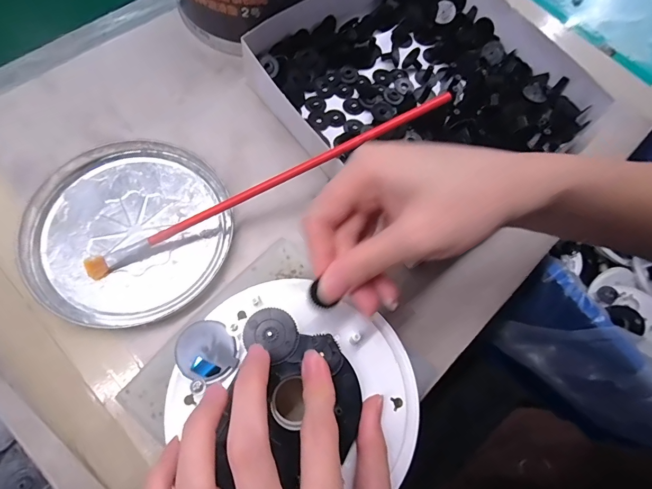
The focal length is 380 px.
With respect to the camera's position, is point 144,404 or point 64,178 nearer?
point 144,404

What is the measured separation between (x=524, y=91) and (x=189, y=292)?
0.301 meters

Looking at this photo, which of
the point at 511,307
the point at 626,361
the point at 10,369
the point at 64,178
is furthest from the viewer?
the point at 511,307

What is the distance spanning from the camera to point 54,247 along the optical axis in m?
0.245

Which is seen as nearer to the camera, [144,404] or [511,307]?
[144,404]

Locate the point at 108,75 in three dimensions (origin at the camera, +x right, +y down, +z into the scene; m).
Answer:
(-0.168, -0.130, 0.292)

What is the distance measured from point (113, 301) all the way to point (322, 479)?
171 mm

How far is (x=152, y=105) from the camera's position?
290 mm

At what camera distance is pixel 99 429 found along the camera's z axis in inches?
8.36

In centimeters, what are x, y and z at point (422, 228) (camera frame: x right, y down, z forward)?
(3.9, -0.6, 15.4)

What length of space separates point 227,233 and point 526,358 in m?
0.450

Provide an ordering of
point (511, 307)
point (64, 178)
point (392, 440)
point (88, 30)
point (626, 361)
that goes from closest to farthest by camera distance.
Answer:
point (392, 440), point (64, 178), point (88, 30), point (626, 361), point (511, 307)

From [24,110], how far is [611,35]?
0.523 metres

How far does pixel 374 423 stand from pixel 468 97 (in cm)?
26.9

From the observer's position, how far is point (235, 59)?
0.310 metres

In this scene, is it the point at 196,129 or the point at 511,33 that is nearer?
the point at 196,129

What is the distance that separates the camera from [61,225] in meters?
0.251

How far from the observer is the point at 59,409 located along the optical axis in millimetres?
211

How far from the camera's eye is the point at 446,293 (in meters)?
0.263

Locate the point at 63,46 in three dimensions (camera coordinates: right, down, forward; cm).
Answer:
(-20.7, -15.6, 29.9)

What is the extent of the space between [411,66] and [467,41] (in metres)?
0.055

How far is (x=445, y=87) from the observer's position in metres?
0.326

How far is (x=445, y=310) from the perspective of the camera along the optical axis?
0.840ft
